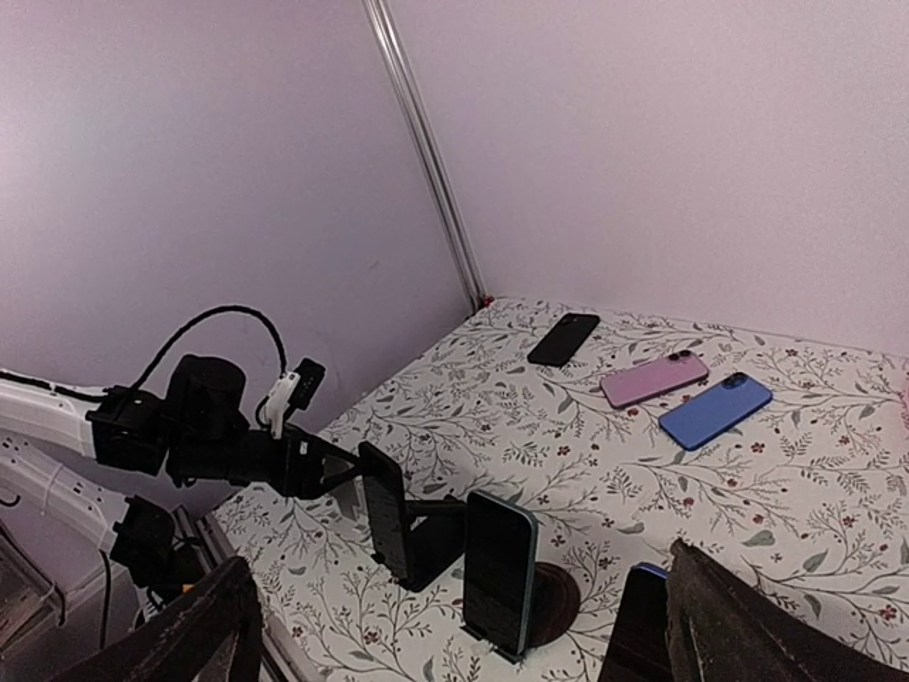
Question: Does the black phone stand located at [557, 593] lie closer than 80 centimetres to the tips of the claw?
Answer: yes

